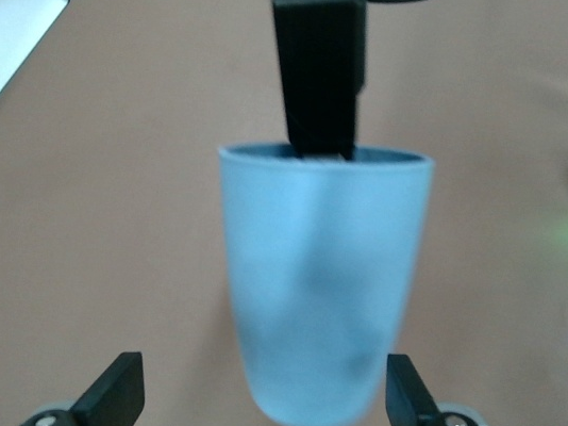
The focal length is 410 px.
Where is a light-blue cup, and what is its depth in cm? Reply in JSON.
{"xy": [323, 233], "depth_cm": 15.3}
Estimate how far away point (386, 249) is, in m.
0.162
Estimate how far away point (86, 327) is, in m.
0.574
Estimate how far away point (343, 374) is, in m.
0.185
